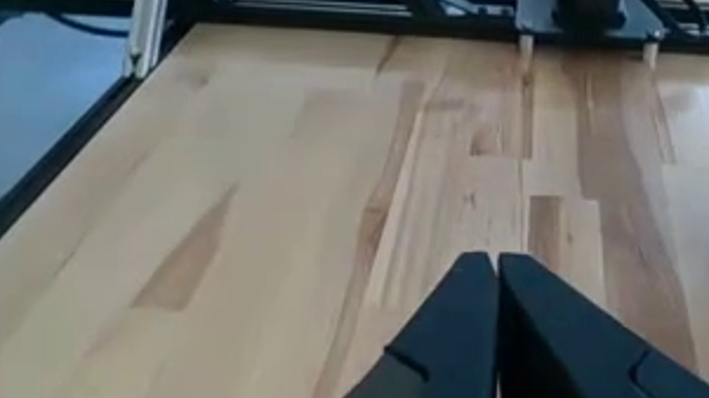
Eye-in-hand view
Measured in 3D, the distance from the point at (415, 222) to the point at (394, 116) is 0.125 m.
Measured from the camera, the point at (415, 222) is 0.474 m away.
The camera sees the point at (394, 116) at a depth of 0.573 m.
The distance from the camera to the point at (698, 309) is 0.402 m.
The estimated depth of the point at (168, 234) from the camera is 0.480 m.
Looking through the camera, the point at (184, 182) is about 0.521 m away.
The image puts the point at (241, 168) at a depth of 0.530 m.
